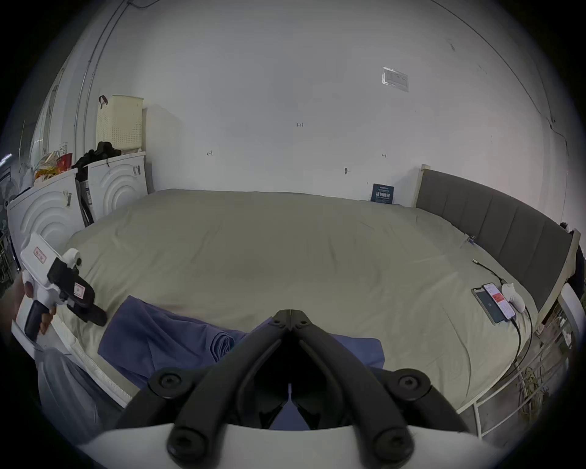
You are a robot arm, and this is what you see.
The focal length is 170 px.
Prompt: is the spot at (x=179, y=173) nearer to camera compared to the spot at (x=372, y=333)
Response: no

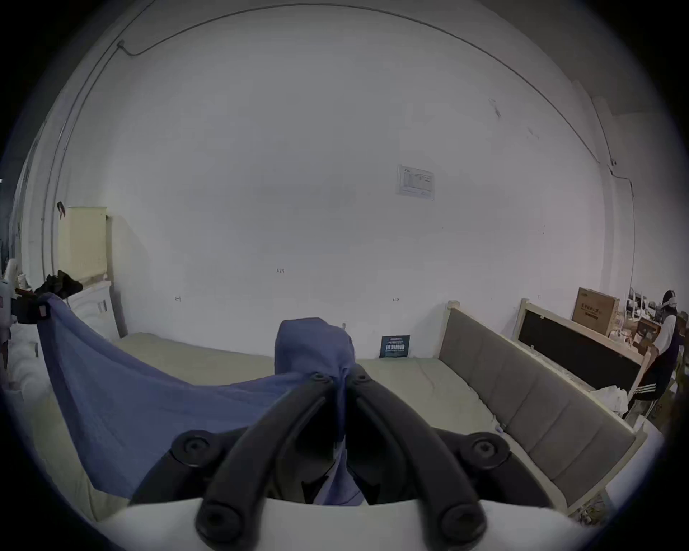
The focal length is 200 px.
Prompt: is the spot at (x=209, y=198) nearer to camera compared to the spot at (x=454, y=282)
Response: yes

